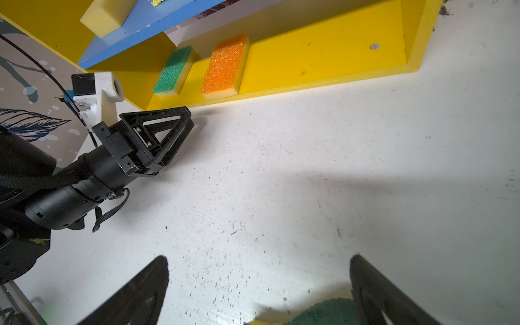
Prompt: Would a small leftward step of the gripper, as seen by the wrist camera, shrink its side-to-side gap to the orange-topped sponge?
Response: yes

Prompt: Sweeping left in the camera image, does the gripper travel away from or toward the orange-topped sponge?
Response: toward

Prompt: Moving the blue board at pixel (149, 20) the least distance sideways to touch a side border, which border, left or right, would it touch?
Response: left

